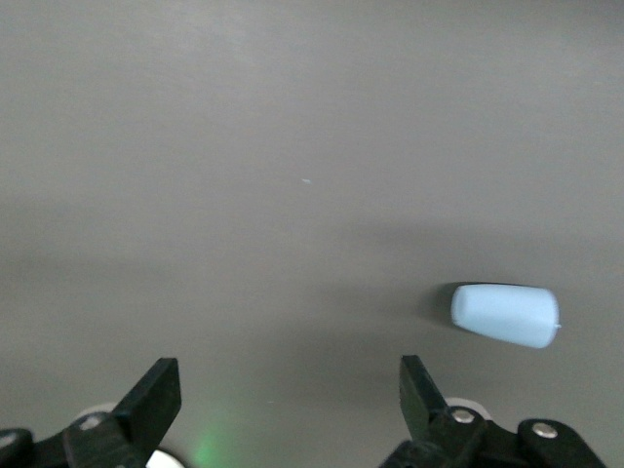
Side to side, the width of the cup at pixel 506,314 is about 7 centimeters.
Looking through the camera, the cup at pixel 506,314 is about 46 centimeters away.
